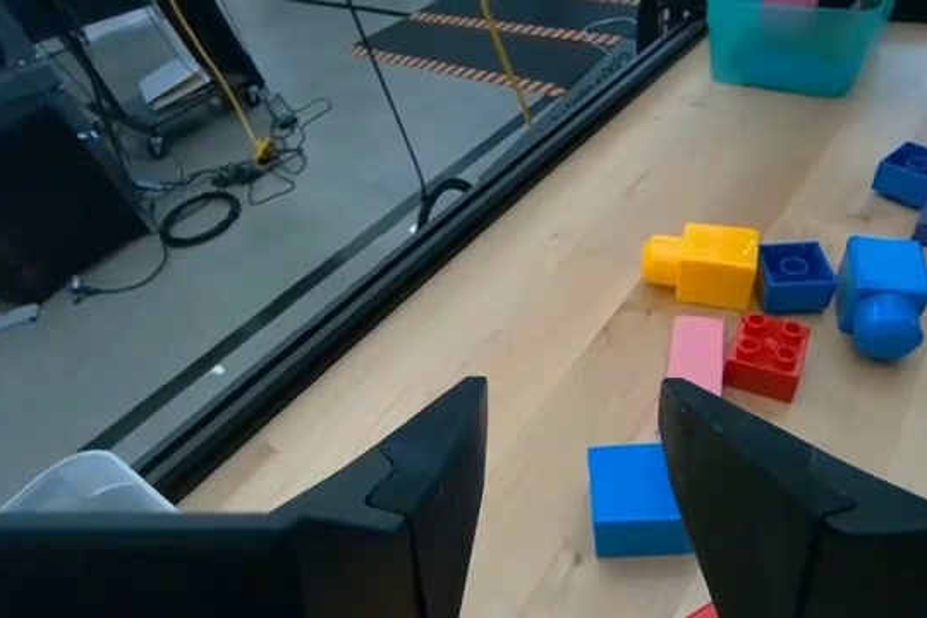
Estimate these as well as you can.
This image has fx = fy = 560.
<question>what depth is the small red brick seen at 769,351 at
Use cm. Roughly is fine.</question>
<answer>I'd say 25cm.</answer>
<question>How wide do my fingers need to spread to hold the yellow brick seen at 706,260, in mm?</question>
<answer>My estimate is 58mm.</answer>
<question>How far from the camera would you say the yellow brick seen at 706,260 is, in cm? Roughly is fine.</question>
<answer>Depth: 28cm.</answer>
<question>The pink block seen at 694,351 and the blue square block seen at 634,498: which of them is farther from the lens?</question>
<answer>The pink block lies farther out.</answer>
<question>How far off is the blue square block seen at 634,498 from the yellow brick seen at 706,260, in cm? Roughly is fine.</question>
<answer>roughly 14cm</answer>
